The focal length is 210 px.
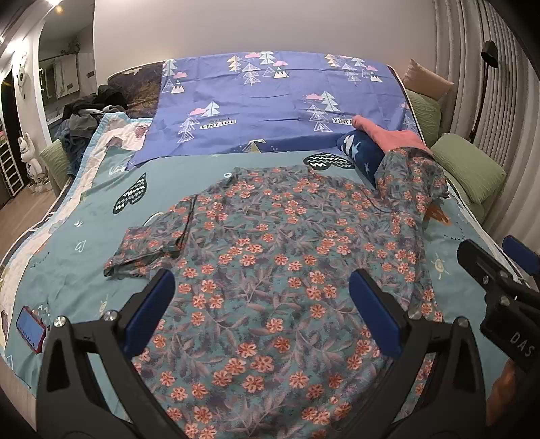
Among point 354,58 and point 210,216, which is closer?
point 210,216

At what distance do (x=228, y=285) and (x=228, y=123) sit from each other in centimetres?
76.8

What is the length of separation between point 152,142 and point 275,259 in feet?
2.873

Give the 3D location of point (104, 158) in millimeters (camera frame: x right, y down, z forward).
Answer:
(-739, -257, 741)

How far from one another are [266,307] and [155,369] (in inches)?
5.93

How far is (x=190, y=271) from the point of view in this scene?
26.0 cm

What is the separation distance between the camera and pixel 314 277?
24.6 cm

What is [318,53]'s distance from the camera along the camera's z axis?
0.989 metres

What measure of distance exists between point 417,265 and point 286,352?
20.9 cm

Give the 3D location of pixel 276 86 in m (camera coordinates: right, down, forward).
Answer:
(0.076, -0.656, 0.936)

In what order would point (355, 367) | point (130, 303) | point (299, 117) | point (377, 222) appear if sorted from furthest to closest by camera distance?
1. point (299, 117)
2. point (377, 222)
3. point (355, 367)
4. point (130, 303)

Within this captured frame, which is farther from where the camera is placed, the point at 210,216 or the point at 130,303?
the point at 210,216

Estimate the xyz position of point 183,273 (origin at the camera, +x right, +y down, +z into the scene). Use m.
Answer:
(-0.106, 0.080, 0.257)

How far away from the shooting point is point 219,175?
47.6cm

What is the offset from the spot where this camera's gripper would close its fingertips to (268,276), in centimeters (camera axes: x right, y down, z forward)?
(0.9, 4.5, 12.3)

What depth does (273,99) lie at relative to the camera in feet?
2.959

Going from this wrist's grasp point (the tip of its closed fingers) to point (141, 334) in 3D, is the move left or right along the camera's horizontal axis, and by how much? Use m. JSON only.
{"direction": "left", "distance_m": 0.051}

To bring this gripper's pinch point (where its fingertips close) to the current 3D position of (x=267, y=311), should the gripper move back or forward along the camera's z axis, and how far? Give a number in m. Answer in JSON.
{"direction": "forward", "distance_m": 0.082}

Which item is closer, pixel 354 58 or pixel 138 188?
pixel 138 188

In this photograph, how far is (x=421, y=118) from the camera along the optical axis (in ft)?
3.037

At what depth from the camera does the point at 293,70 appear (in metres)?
0.959

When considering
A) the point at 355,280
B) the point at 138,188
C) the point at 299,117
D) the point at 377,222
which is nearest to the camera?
the point at 355,280

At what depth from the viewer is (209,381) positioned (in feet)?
0.489

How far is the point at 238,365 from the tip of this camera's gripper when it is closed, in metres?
0.124

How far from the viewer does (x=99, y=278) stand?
32.4cm

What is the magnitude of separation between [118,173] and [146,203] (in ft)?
1.219

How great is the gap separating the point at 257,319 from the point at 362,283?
5.85 inches
